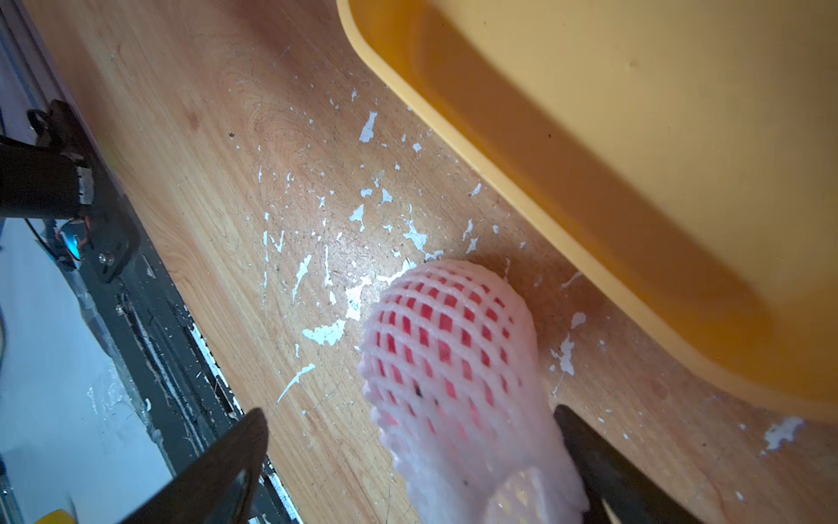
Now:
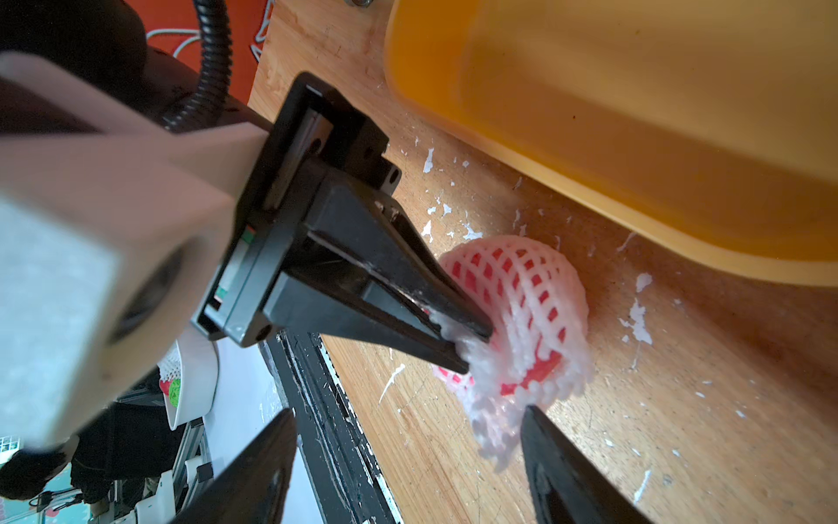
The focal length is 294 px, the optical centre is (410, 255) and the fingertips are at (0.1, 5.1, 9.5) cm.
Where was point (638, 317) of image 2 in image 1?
[567, 350]
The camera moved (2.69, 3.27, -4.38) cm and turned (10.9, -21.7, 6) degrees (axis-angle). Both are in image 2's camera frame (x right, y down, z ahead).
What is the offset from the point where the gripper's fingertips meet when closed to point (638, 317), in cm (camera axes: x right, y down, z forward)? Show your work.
Same point in image 1: (567, 350)
Lens distortion: small
Corrected for the turn = (567, 350) rotated by (-10.9, 21.7, -6) degrees = (810, 438)
Disparity in x = 810 - 638 = 172 px
Pixels from centre = 810 - 410 = 400 px
Depth = (focal length · move right - pixels from centre · move ahead) / disparity = (294 · 2.69 - 400 · (-4.38)) / 172 = (790.86 - (-1752)) / 172 = 2542.86 / 172 = 14.8 cm
Right of the camera ≈ 11.6 cm
Down from the camera ≈ 2.9 cm
Offset = (right, down, depth) - fingertips = (11.6, 2.9, 14.8) - (0.1, 5.1, 9.5) = (11.5, -2.2, 5.3) cm
Between the fingers? no
